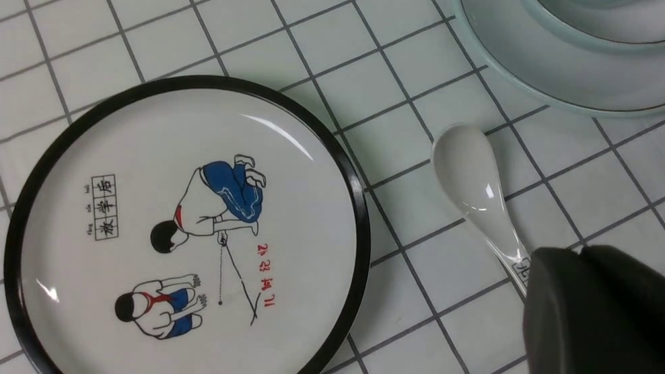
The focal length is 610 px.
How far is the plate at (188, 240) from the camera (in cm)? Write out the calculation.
True size: about 18.7 cm
Edges: (10, 225), (368, 225)
Apparent size = 368 - 10 = 358 px
Depth = focal length * true size / apparent size = 610 * 18.7 / 358 = 31.9 cm
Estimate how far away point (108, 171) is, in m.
0.343
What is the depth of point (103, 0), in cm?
38.9
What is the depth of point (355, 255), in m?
0.325
